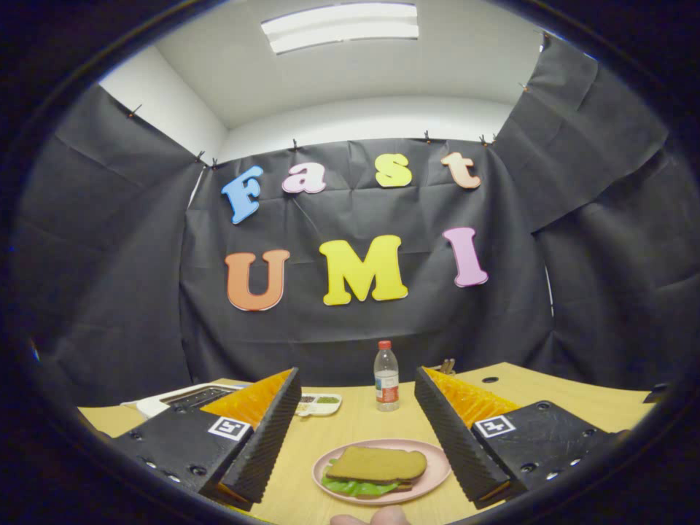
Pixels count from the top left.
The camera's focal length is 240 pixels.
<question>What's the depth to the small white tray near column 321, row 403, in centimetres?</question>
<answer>It's 56.4 cm away.</answer>
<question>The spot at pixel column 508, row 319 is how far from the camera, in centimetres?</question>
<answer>Approximately 86.5 cm.</answer>
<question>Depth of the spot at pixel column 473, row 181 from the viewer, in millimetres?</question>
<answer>Its depth is about 1065 mm.</answer>
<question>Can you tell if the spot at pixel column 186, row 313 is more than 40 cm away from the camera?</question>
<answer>Yep.</answer>
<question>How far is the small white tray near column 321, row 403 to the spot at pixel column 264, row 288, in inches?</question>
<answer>approx 24.5 in</answer>
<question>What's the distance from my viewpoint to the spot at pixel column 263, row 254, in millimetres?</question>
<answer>I'd estimate 1051 mm.</answer>
